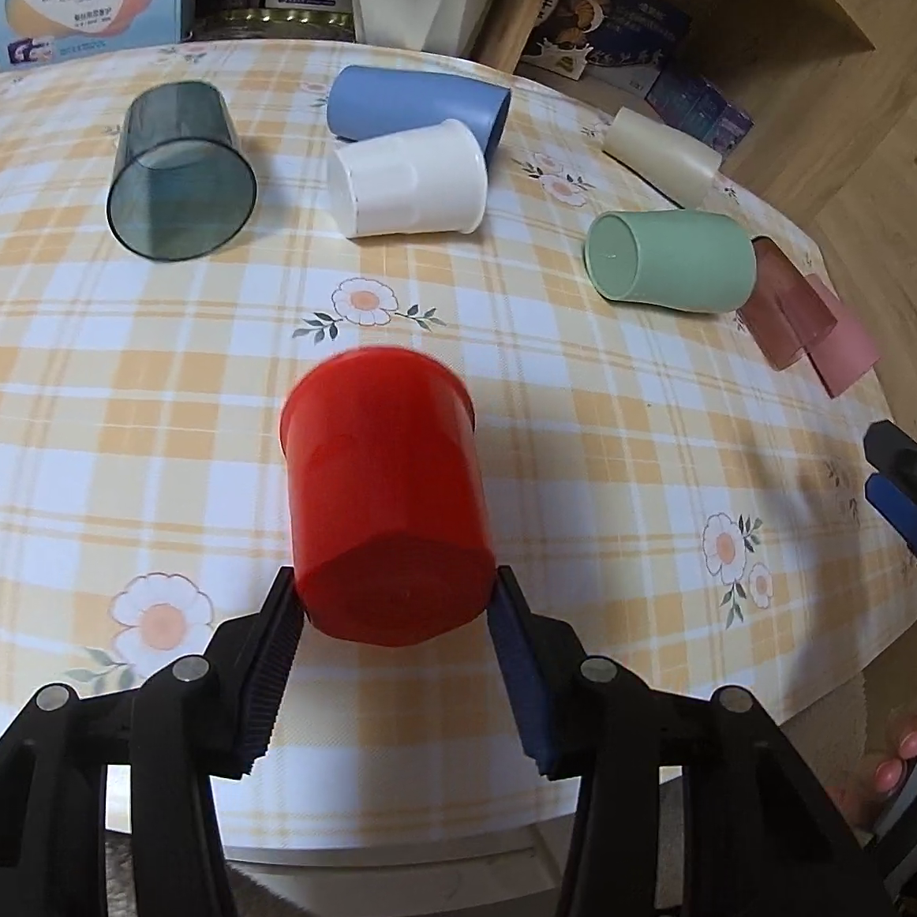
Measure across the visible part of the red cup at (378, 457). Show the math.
Real span: about 7.8 cm
Edge pixels: (363, 348), (406, 645)
Span in the image = sqrt((406 - 363)^2 + (645 - 348)^2) = 300 px
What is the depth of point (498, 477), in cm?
20.0
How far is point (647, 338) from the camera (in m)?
0.261
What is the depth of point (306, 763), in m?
0.140
